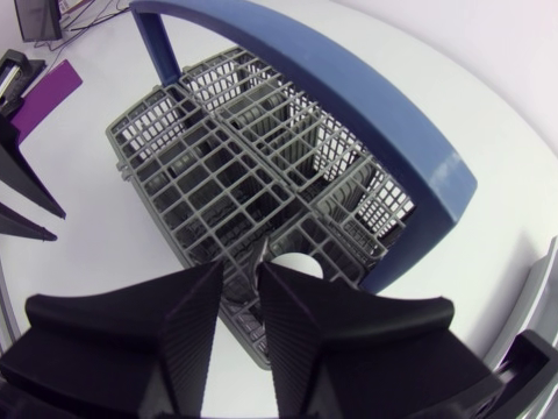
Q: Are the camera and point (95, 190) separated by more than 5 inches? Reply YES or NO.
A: YES.
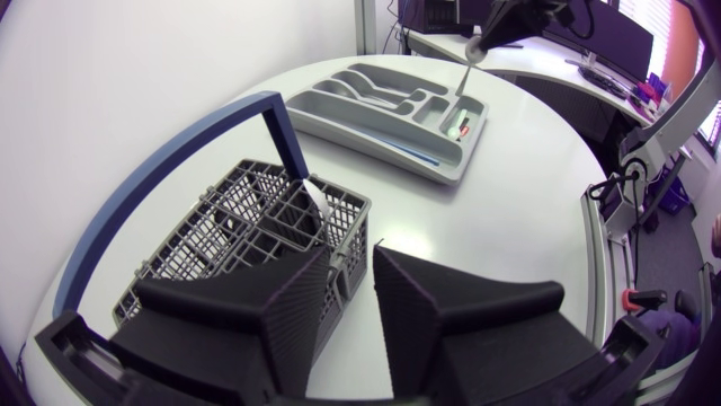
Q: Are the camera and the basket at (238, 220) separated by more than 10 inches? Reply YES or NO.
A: NO.
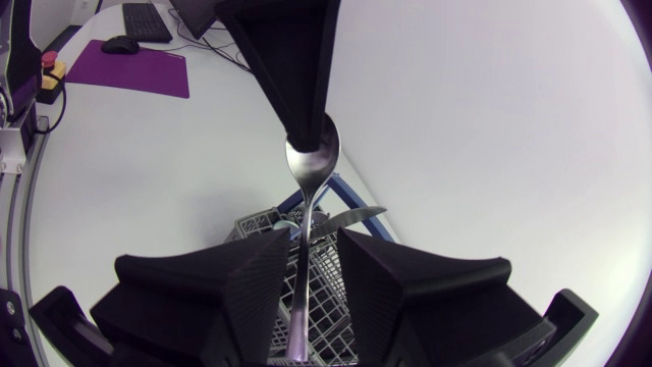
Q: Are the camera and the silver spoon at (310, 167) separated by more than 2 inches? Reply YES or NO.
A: YES.
